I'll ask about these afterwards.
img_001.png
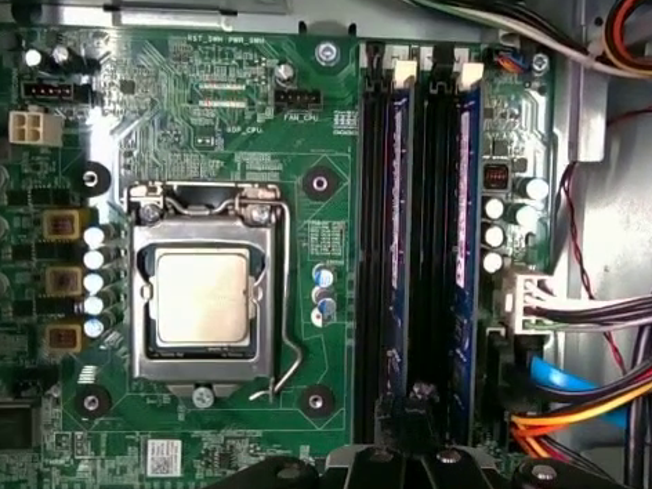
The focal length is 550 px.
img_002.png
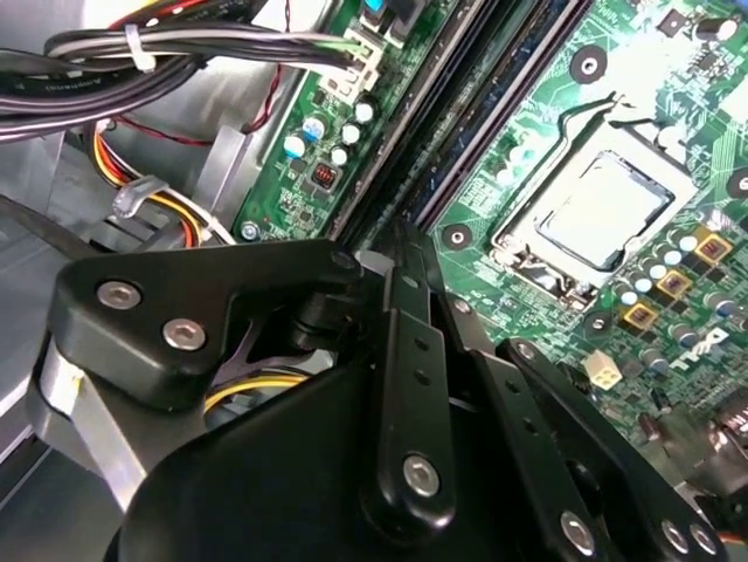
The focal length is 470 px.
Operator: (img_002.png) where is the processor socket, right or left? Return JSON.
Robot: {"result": "right"}
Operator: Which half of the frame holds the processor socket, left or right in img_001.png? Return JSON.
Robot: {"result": "left"}
